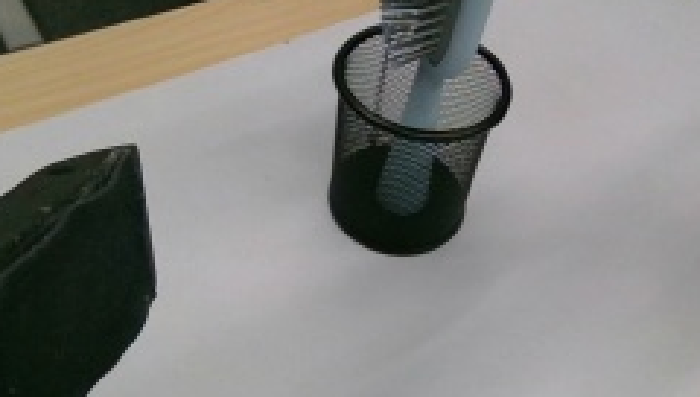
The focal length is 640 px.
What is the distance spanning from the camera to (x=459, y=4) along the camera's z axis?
242 millimetres

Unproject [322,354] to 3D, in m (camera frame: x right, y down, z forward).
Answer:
(-0.013, 0.077, 0.321)

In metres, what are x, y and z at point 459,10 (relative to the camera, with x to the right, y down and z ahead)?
(0.043, -0.074, 0.243)

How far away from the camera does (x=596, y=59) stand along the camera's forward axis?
49.7 cm

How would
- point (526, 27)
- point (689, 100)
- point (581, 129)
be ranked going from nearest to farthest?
1. point (581, 129)
2. point (689, 100)
3. point (526, 27)

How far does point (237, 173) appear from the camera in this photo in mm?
391

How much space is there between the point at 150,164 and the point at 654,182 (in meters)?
0.33

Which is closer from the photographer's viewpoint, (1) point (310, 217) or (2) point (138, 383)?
(2) point (138, 383)

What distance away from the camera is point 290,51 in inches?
18.47

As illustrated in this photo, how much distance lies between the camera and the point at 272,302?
1.109 ft

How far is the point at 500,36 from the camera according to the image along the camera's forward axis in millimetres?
504

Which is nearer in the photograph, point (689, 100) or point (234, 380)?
point (234, 380)

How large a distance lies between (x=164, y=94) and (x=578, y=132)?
0.29 meters

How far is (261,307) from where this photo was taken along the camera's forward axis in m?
0.34

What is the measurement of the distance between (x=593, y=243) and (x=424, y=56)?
0.18m

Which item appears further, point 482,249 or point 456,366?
point 482,249

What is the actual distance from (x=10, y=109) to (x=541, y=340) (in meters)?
0.36

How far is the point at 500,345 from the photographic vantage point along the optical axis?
1.084ft

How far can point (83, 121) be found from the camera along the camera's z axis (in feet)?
1.34

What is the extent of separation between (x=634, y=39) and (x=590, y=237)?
0.770ft

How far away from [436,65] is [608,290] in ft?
0.59

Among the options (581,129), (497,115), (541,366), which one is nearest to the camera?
(497,115)

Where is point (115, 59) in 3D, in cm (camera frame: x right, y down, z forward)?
(-16.7, -10.1, 47.1)
